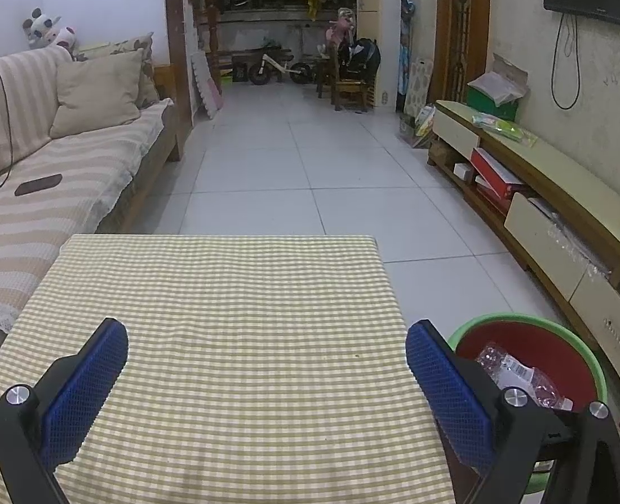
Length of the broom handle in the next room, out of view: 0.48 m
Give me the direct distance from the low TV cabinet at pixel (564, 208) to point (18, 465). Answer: ~134.8 cm
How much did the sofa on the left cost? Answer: The photo can't tell us that.
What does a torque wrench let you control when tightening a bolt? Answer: It lets you control how much turning force is applied to the bolt.
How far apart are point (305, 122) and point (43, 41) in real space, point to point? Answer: ~200.2 cm
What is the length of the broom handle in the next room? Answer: 0.48 m
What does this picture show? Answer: It shows a tiled living room with a checked cloth-covered table in front, a sofa on the left, a low cabinet on the right, and two blue-padded gripper fingers at the bottom.
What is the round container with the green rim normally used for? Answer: It is normally used for holding rubbish.
